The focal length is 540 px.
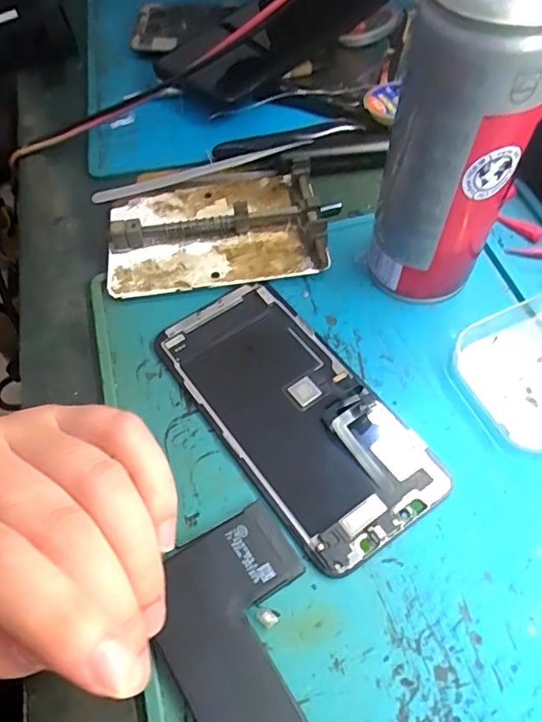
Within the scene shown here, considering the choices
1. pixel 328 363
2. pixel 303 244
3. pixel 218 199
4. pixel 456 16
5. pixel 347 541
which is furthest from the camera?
pixel 218 199

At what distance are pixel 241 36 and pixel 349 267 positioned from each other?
0.147 metres

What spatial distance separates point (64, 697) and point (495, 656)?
15.4cm

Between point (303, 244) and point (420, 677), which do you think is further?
point (303, 244)

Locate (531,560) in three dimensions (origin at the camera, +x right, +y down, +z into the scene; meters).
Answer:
(0.099, 0.077, 0.207)

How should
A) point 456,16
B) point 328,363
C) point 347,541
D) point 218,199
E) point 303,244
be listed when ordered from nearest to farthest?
point 456,16, point 347,541, point 328,363, point 303,244, point 218,199

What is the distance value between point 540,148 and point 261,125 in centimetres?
16.2

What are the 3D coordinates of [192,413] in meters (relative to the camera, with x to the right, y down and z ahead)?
(-0.036, 0.024, 0.242)

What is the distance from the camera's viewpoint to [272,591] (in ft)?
0.653

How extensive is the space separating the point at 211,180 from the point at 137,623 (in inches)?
9.81

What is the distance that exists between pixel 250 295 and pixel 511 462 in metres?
0.142

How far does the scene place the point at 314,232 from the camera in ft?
0.915

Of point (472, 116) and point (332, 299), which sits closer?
point (472, 116)

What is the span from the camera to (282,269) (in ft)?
0.917

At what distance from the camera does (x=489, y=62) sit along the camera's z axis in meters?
0.177

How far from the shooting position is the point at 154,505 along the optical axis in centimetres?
16.8

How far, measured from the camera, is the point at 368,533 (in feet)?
0.687

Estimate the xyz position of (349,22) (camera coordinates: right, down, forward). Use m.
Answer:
(0.052, -0.225, 0.369)

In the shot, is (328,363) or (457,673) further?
(328,363)

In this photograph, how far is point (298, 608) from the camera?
0.198 m

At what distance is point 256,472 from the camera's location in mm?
227

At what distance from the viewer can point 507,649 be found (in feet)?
0.625

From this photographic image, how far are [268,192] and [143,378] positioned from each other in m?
0.137
